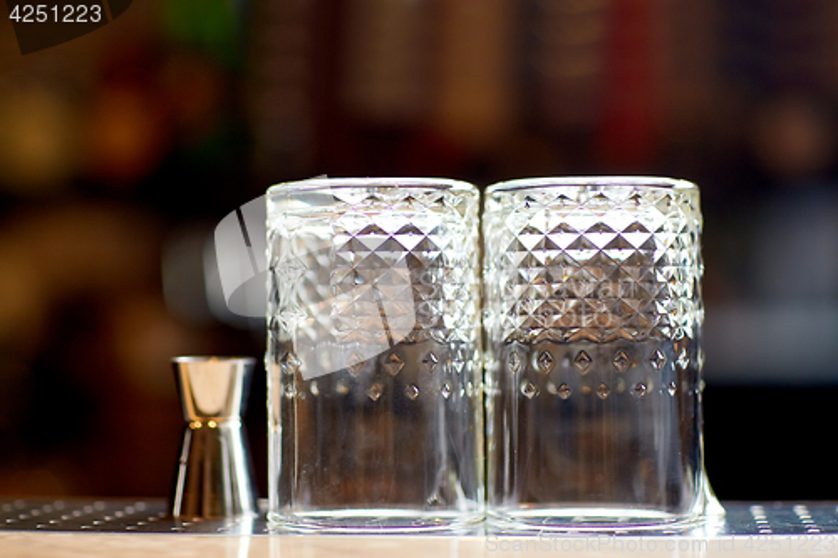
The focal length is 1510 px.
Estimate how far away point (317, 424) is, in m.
0.60
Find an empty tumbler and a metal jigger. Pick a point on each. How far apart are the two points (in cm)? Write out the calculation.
Empty tumbler: at (374, 356), depth ≈ 59.6 cm
Metal jigger: at (213, 439), depth ≈ 67.0 cm
Difference across the image ≈ 8.4 cm
Depth difference = 67.0 - 59.6 = 7.4 cm
Straight-line distance = √(difference across the image² + depth difference²) = √(8.4² + 7.4²) = 11.2 cm
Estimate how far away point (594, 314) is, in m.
0.59
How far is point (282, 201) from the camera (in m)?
0.62
